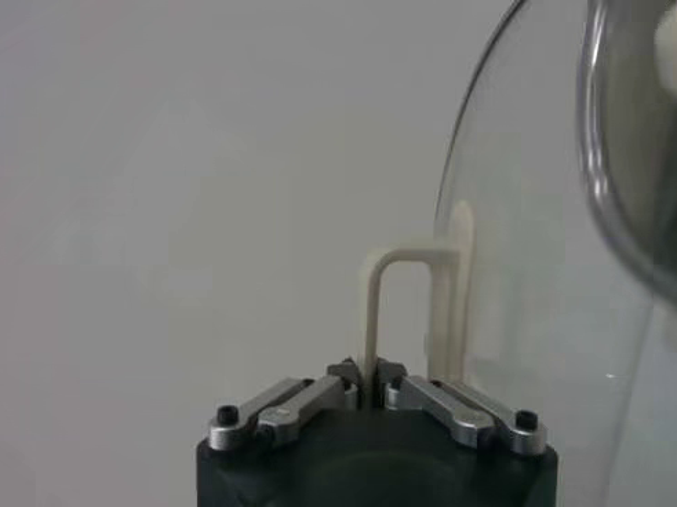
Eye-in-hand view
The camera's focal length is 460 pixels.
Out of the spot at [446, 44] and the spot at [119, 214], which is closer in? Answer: The spot at [446, 44]
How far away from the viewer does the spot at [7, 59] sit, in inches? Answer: 20.0 in
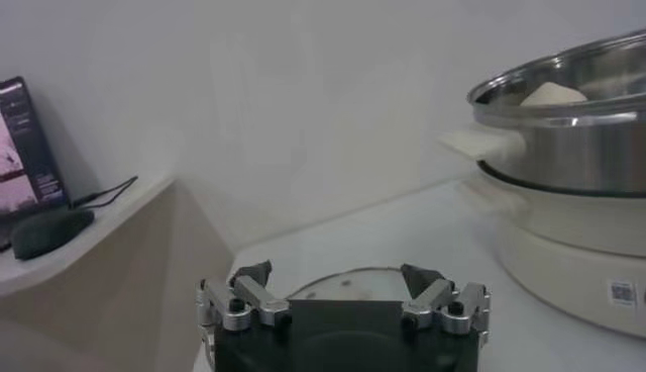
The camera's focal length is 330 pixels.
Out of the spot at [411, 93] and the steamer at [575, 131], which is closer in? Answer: The steamer at [575, 131]
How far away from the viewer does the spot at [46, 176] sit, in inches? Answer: 23.8 in
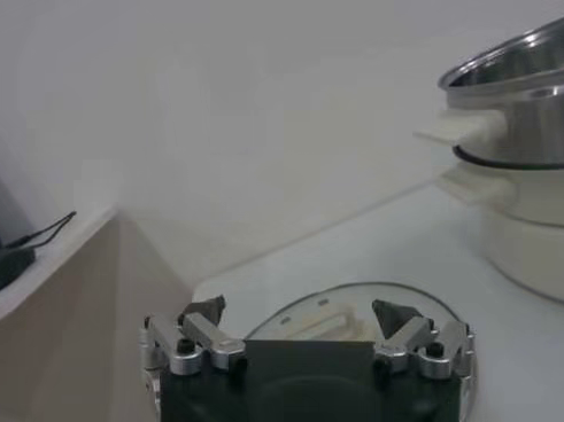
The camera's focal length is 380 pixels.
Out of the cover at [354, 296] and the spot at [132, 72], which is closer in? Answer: The cover at [354, 296]
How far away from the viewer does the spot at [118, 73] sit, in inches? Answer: 24.1 in
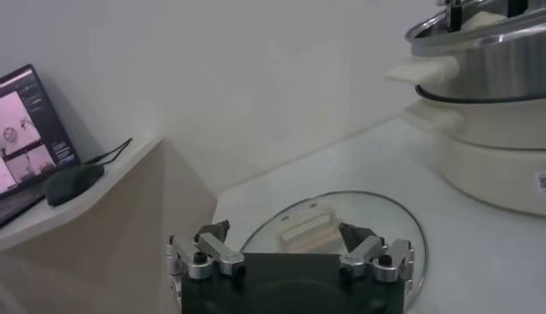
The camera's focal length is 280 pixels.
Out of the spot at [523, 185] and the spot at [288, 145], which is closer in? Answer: The spot at [523, 185]
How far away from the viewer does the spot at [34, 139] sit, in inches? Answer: 24.7 in
